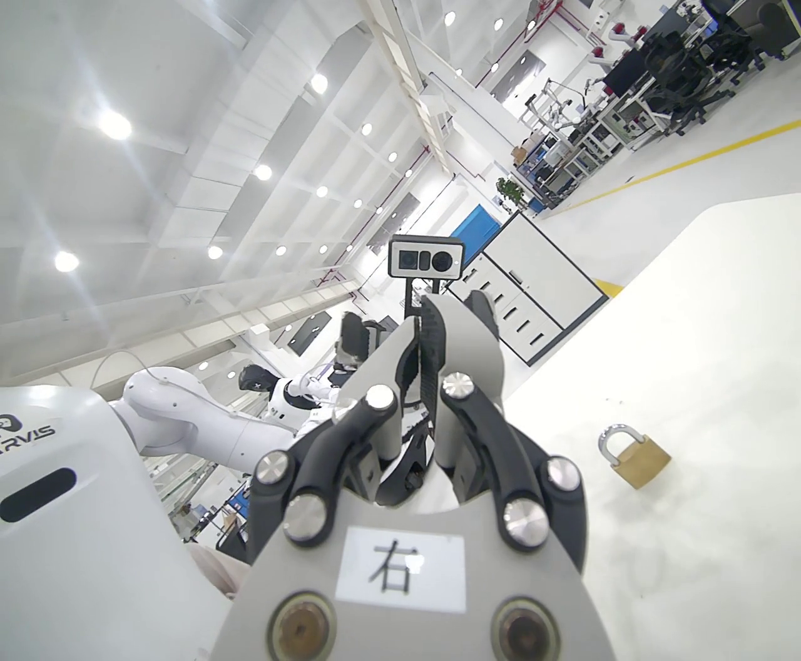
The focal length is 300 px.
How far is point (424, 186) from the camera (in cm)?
639.1
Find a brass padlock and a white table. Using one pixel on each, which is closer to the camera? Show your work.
Brass padlock: pixel (633, 454), depth ~ 25.8 cm
White table: pixel (719, 312), depth ~ 31.6 cm
Comparison: 25.8 < 31.6
Answer: brass padlock
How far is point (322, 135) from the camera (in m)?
4.262
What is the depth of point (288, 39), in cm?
285.0
